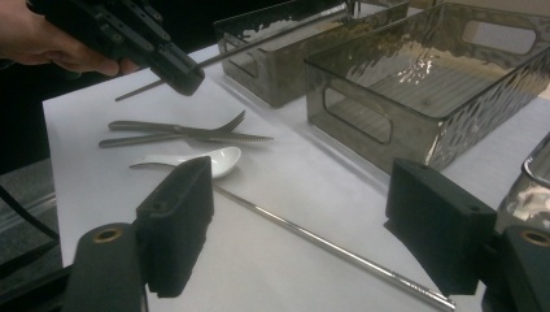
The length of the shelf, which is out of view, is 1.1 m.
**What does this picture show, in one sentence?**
It shows your gripper over a white table with cutlery, a white spoon, thin metal rods and translucent bins, while a person's hand is near a black device at the upper left.

**Tell me the distance from the viewpoint to the white ceramic spoon near (225, 161). I need it in millimetres.**
286 millimetres

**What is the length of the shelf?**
The shelf is 1.1 m long.

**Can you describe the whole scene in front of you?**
A white tabletop holds a few pieces of metal cutlery, a white spoon and a long thin metal rod, with translucent grey-brown bins towards the back and right. Your dark gripper jaws reach in from the lower left and right. At the upper left, a hand is near a black device, and another thin rod extends beside it.

